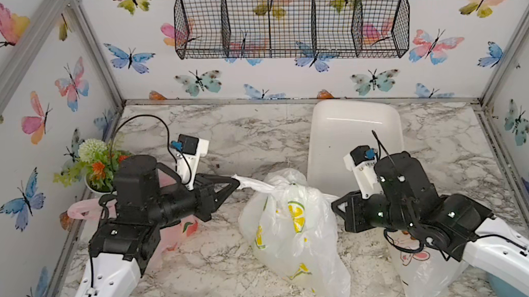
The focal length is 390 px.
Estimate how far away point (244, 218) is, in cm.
83.6
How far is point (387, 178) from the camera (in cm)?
58.4
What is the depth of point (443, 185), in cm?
103.8
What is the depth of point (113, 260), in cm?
52.4
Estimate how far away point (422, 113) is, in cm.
120.8
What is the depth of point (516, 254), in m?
0.485
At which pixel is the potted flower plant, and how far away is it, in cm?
(97, 166), 83.8 cm
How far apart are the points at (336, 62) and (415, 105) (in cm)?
29.6
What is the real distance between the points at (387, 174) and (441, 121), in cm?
69.9
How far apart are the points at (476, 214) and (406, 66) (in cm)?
72.4
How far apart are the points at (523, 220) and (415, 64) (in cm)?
51.5
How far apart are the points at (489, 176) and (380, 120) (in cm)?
33.0
